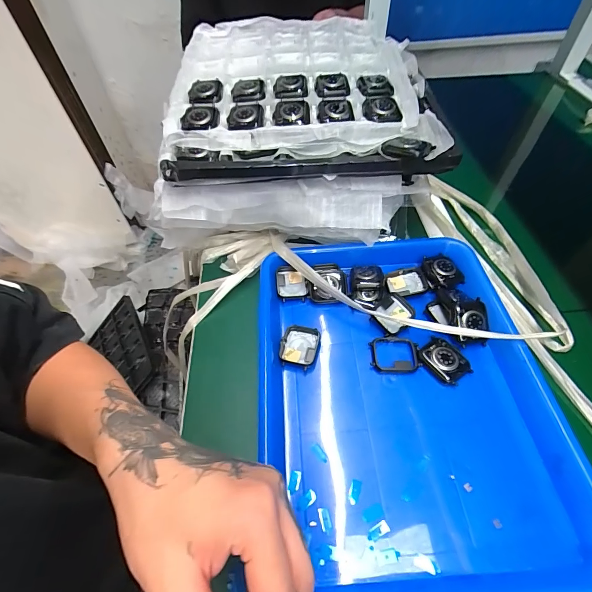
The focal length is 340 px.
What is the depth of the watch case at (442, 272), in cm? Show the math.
Edge pixels: (422, 271), (461, 271)
Actual size ≈ 4.5 cm
Size in pixels = 461 − 422 = 39 px
Depth = focal length × actual size ÷ size in pixels = 340 × 4.5 ÷ 39 = 39.2 cm
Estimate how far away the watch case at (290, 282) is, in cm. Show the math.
Edge pixels: (276, 283), (307, 283)
Actual size ≈ 3.7 cm
Size in pixels = 307 − 276 = 31 px
Depth = focal length × actual size ÷ size in pixels = 340 × 3.7 ÷ 31 = 40.6 cm
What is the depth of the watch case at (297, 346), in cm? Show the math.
Edge pixels: (304, 326), (295, 364)
Actual size ≈ 4.0 cm
Size in pixels = √((304 − 295)² + (364 − 326)²) = 39 px
Depth = focal length × actual size ÷ size in pixels = 340 × 4.0 ÷ 39 = 34.9 cm
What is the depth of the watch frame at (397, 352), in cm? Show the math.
Edge pixels: (371, 355), (417, 355)
Actual size ≈ 4.7 cm
Size in pixels = 417 − 371 = 46 px
Depth = focal length × actual size ÷ size in pixels = 340 × 4.7 ÷ 46 = 34.7 cm
